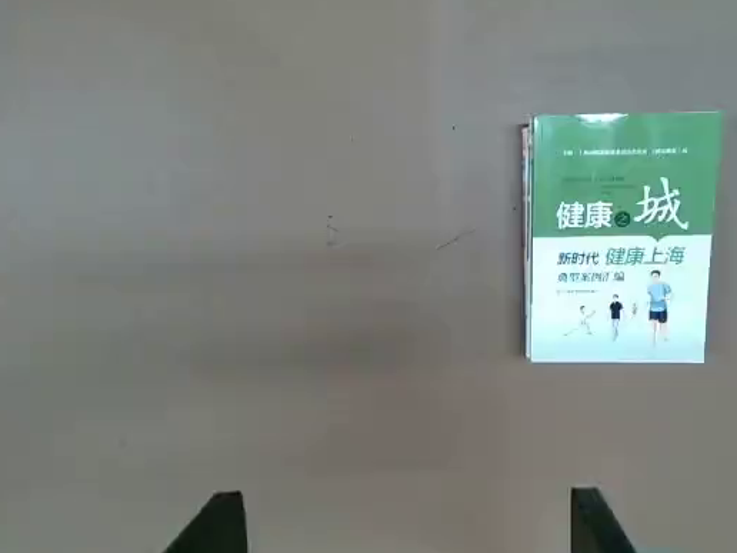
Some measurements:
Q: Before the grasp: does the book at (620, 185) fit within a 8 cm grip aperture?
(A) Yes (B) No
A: (B) No
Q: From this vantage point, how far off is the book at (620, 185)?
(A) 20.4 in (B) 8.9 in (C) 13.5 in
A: (A) 20.4 in
